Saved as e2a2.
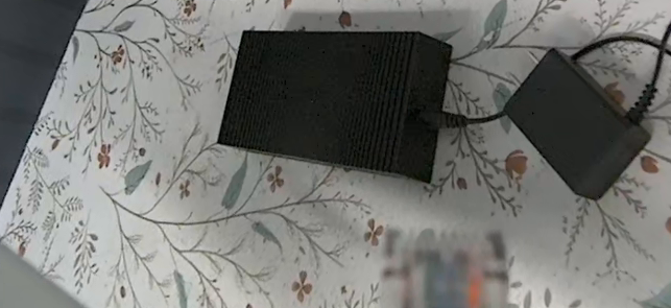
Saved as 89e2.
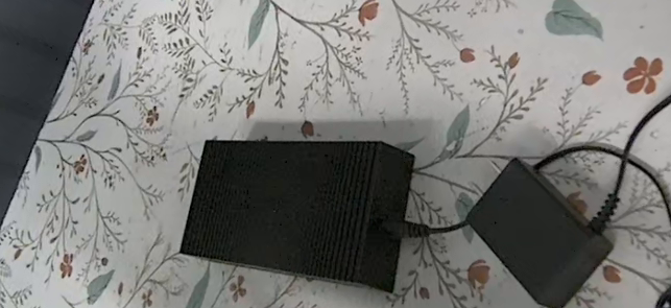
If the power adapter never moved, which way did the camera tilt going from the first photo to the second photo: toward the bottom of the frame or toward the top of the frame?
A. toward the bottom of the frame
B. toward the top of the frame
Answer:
B.
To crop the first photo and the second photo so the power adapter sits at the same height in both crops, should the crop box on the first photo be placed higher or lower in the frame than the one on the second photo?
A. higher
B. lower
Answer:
A.
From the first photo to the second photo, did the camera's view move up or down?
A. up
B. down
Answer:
A.
